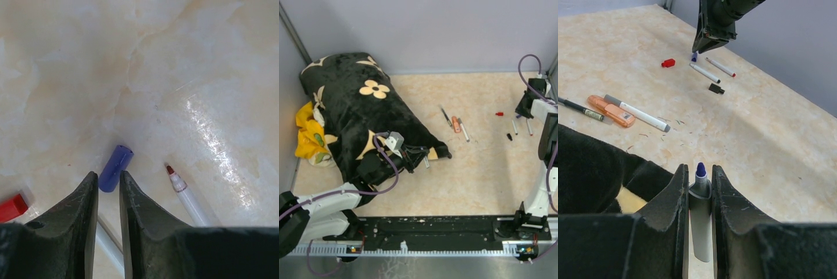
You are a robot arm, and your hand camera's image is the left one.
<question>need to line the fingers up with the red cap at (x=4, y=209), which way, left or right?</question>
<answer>Left</answer>
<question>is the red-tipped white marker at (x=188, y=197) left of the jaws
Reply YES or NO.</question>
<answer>NO</answer>
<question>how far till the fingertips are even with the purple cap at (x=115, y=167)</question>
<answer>Around 0.01 m</answer>
